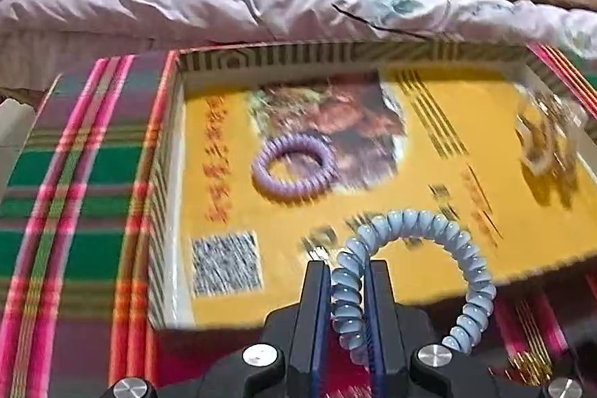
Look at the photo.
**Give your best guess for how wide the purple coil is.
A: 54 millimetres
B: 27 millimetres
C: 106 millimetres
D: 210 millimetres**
A

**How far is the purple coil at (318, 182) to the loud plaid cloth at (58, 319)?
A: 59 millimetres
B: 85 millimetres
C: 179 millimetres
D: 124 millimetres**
C

